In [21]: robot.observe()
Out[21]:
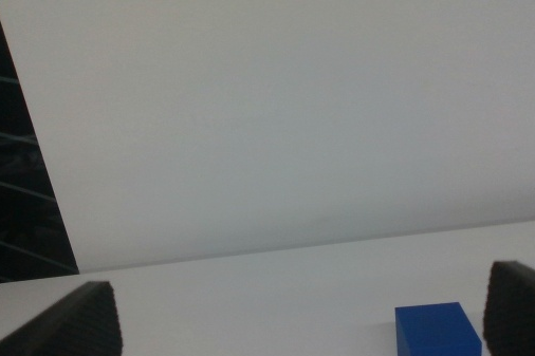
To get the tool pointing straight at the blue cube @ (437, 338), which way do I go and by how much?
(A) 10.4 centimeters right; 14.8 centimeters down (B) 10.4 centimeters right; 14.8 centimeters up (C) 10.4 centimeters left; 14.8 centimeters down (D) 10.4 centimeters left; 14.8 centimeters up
(A) 10.4 centimeters right; 14.8 centimeters down
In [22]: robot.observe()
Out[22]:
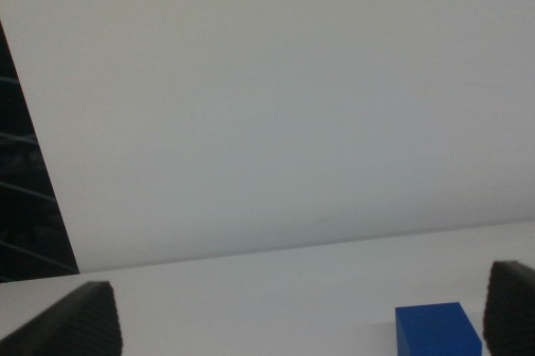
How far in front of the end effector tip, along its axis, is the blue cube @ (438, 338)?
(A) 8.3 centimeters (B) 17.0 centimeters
(B) 17.0 centimeters
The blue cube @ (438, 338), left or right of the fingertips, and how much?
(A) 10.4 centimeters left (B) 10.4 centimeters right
(B) 10.4 centimeters right
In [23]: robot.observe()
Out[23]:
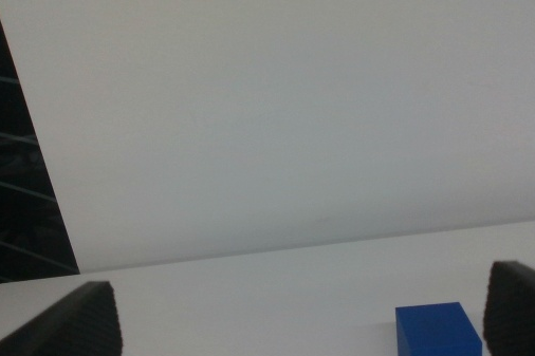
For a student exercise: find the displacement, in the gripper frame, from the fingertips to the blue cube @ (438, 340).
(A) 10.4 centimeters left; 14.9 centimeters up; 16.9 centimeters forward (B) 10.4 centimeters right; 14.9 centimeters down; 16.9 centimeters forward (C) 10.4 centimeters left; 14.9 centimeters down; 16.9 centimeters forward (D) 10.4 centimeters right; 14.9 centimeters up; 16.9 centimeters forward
(B) 10.4 centimeters right; 14.9 centimeters down; 16.9 centimeters forward
